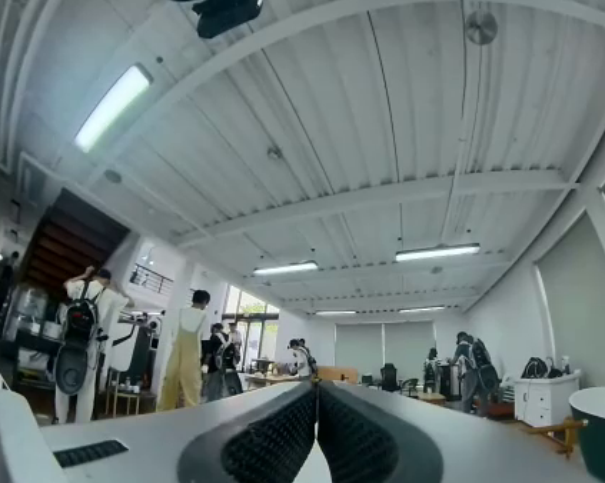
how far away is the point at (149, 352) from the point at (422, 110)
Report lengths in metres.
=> Approximately 5.12 meters.
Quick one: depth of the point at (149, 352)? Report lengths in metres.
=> Depth: 3.15 meters.
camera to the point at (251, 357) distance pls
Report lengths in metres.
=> I'd say 5.12 meters.
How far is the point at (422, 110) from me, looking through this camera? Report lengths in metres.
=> Maybe 1.63 meters.
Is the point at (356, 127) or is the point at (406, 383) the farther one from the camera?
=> The point at (406, 383).
